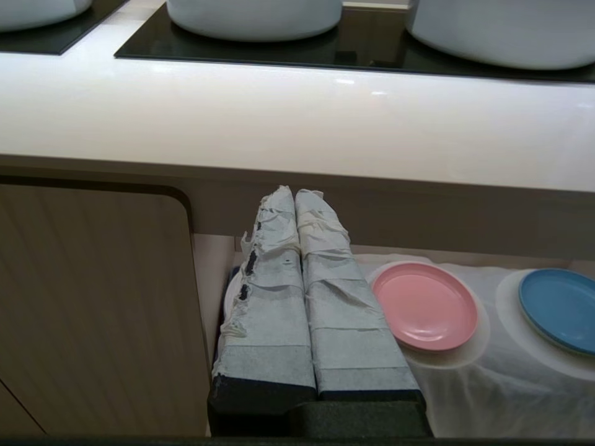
depth from camera for the surface at 255,91
Use cm.
Answer:
55 centimetres.
How far off is the surface at 563,190 from the surface at 157,136? Use cm.
Answer:
43 centimetres.
Quick check: how far is the surface at 371,93 from the surface at 547,123? Use cm.
Answer:
22 centimetres.
How much is the distance from the surface at 255,91 to the surface at 114,189? Use cm.
Answer:
24 centimetres.
